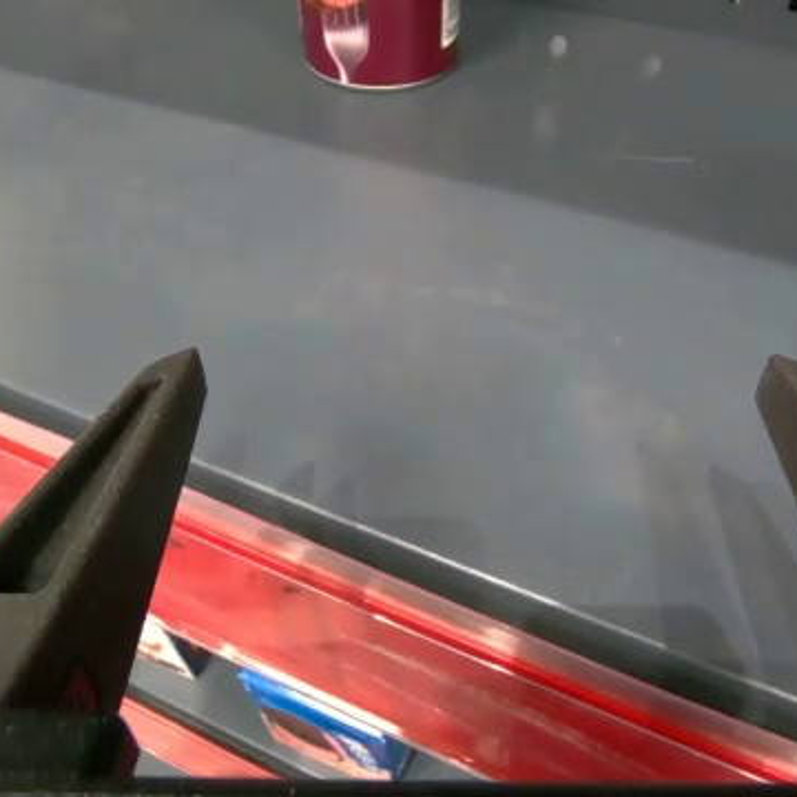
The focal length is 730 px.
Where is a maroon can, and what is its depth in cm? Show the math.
Position in the image: (381, 43)
Opposite edges: (304, 45), (457, 45)
Apparent size = 457 - 304 = 153 px
True size ≈ 6.0 cm
Depth = focal length · true size / apparent size = 730 · 6.0 / 153 = 28.6 cm
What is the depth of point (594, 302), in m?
0.21
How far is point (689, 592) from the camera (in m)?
0.16
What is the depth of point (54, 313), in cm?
20.7
